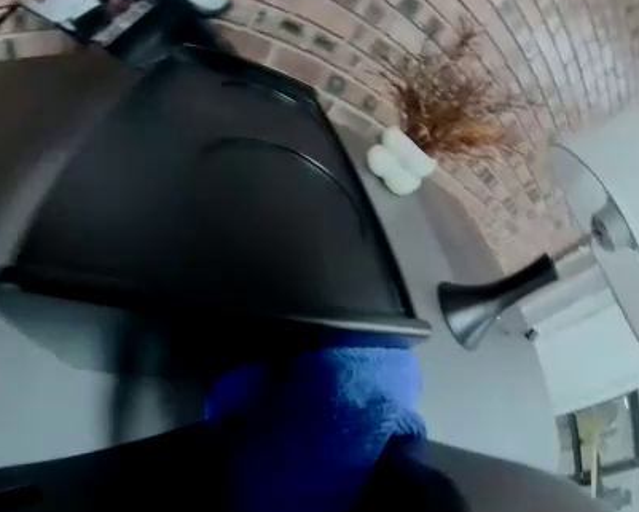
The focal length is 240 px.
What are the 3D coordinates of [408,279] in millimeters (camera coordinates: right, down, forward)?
(105, 26, 281)

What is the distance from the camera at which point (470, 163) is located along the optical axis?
0.791 meters

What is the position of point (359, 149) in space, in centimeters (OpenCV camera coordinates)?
(8.0, -20.6, 46.6)

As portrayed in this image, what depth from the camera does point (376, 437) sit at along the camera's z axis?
65mm

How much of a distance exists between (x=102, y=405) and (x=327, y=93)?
0.666 m

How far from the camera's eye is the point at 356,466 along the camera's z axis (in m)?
0.061

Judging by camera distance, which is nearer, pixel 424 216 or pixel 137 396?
pixel 137 396

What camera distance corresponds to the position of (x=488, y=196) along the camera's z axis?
942mm

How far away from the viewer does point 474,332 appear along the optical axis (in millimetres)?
271

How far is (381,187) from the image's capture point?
15.86 inches

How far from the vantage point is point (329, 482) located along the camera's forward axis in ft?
0.194

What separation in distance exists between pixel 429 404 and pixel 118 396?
24.1 centimetres

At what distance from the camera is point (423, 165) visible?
0.368 meters

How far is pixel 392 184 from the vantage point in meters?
0.400

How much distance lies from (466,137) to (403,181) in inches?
4.47

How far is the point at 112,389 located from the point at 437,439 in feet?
0.828

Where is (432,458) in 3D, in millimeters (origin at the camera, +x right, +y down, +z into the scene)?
(36, 55, 53)

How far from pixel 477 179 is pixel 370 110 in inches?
20.73

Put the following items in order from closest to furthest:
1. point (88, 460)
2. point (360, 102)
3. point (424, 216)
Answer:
point (88, 460) < point (424, 216) < point (360, 102)

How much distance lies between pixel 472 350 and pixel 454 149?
0.904 feet

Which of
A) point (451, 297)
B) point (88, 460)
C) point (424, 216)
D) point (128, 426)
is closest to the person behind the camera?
point (88, 460)

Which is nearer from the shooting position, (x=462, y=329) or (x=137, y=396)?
(x=137, y=396)
